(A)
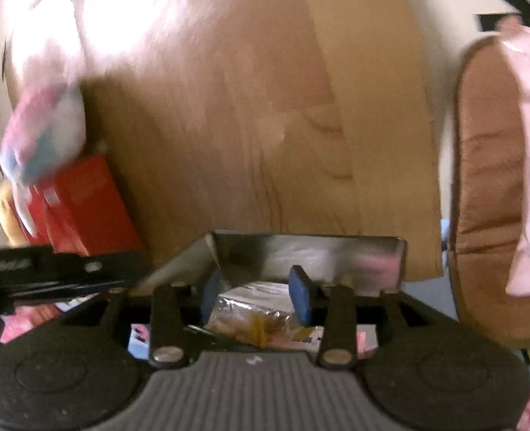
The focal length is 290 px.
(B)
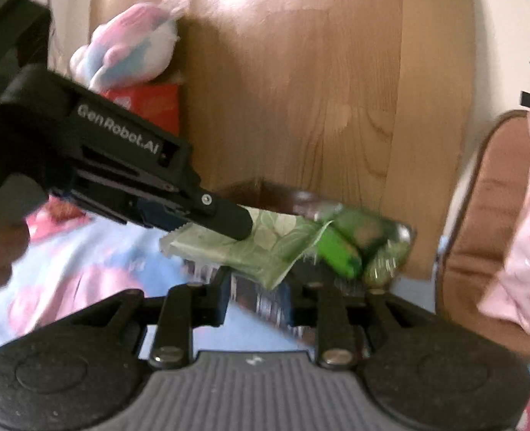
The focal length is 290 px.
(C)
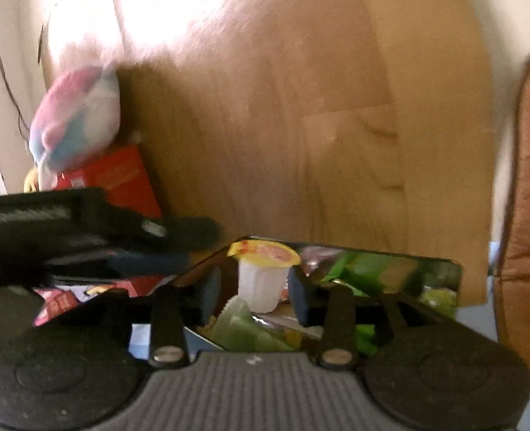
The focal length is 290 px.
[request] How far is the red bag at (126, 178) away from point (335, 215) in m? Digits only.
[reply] 0.267
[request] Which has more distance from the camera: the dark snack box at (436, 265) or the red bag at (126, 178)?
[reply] red bag
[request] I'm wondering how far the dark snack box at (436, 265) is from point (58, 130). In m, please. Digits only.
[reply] 0.395
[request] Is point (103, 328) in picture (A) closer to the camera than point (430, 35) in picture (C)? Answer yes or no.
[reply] yes
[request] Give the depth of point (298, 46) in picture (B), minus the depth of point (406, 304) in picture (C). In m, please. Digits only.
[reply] 0.229
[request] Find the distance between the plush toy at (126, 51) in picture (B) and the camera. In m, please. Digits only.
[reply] 0.297
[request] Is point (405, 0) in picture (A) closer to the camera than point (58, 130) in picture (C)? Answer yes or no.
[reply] yes
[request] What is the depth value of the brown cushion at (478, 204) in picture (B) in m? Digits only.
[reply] 0.276
